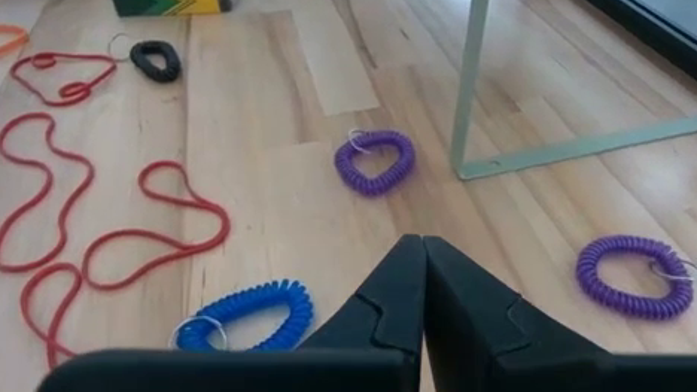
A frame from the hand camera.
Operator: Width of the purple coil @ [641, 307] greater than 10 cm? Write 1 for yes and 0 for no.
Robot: 0
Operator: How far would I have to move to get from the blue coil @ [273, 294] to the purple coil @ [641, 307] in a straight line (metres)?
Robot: 0.172
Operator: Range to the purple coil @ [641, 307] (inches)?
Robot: 8.8
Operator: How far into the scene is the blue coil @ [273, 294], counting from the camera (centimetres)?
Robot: 22.6
